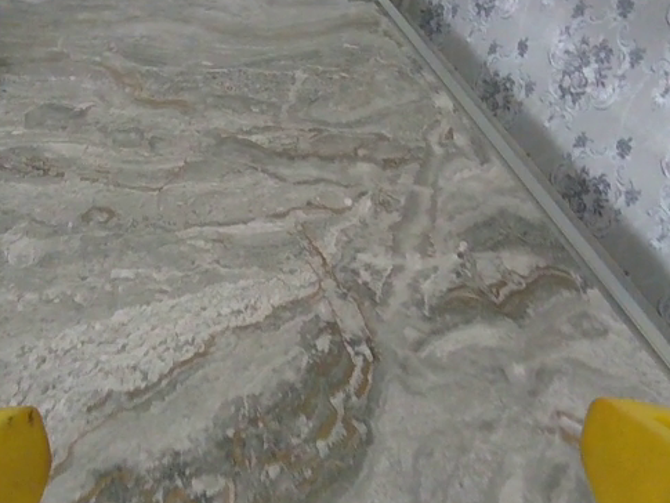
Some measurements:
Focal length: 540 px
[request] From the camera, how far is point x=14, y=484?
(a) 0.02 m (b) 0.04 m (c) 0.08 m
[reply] (c) 0.08 m
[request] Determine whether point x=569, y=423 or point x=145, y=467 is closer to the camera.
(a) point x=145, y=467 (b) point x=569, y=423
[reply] (a) point x=145, y=467
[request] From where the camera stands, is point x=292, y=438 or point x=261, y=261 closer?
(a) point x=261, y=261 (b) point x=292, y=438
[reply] (b) point x=292, y=438
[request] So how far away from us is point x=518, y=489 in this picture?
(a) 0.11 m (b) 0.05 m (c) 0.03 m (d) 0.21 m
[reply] (d) 0.21 m
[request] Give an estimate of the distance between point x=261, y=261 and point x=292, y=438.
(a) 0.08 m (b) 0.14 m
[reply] (a) 0.08 m
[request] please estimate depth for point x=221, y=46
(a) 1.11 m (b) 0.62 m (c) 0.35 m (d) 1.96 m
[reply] (c) 0.35 m
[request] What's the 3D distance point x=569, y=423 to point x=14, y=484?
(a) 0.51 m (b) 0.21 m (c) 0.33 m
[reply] (b) 0.21 m
